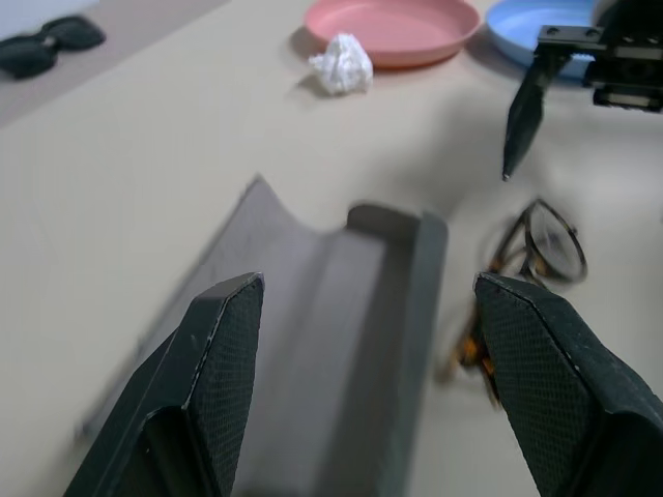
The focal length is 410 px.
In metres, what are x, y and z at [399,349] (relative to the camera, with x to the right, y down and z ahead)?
(0.032, 0.047, 0.196)

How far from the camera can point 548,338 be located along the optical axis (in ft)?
0.230

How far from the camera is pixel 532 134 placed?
222mm

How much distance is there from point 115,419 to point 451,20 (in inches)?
20.75

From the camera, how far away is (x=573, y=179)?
0.911 feet

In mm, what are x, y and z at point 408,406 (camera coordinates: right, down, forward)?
(30, 61, 159)

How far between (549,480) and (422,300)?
12.2cm

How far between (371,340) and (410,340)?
0.028 m

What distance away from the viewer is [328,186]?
28.2 centimetres

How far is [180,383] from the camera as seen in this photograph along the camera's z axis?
0.062 m

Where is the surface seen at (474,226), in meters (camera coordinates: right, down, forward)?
(0.088, -0.015, 0.253)

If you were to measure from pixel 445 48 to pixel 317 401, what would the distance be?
0.368 metres

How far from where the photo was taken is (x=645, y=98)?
8.62 inches

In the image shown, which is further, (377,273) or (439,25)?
(439,25)

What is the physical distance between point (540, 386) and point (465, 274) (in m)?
0.160

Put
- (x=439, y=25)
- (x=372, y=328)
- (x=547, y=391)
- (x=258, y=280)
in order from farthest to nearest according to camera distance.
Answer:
(x=439, y=25), (x=372, y=328), (x=258, y=280), (x=547, y=391)

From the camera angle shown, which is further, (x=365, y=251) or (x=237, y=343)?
(x=365, y=251)

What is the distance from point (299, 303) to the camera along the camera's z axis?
21.7 cm

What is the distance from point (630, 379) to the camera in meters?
0.062

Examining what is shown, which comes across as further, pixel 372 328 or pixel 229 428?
pixel 372 328

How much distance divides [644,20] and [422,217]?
0.139 metres

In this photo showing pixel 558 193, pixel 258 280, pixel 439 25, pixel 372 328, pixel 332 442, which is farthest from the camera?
pixel 439 25

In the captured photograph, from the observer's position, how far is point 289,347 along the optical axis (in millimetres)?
200
